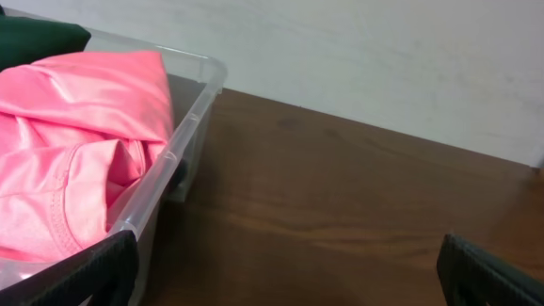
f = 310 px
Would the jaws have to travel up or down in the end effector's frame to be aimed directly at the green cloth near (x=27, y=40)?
up
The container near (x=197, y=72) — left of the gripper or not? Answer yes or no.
yes
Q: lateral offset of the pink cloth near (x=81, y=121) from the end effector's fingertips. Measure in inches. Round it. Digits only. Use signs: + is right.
-5
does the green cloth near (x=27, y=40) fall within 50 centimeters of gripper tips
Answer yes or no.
yes
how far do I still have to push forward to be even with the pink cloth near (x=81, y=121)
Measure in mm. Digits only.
92
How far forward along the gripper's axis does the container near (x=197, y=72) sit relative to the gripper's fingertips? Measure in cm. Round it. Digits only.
26
